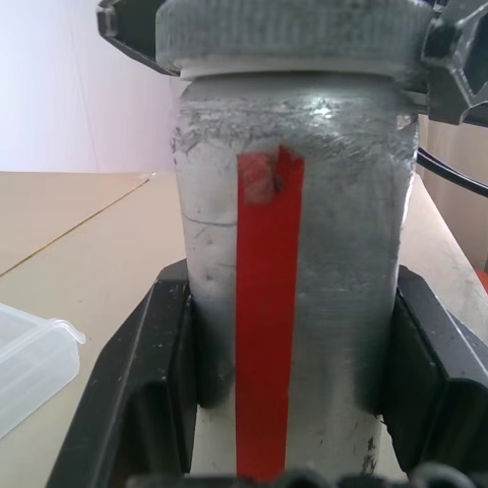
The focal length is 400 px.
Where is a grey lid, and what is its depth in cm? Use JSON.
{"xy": [366, 36], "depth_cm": 5.5}
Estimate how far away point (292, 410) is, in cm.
7.1
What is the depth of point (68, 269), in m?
0.361
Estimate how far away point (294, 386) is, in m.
0.069
